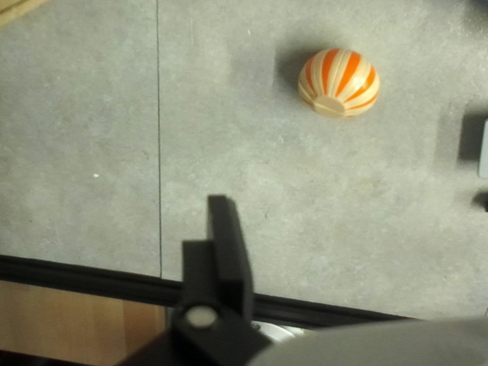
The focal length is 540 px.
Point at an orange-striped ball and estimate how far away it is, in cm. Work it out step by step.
Position in the image: (340, 77)
Opposite edges: (298, 82), (379, 82)
Apparent size = 379 - 298 = 81 px
Physical size ≈ 5.4 cm
Depth = focal length × physical size / apparent size = 540 × 5.4 / 81 = 36.0 cm
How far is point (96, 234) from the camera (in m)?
0.54
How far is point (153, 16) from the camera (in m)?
0.41
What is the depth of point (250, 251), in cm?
51.1
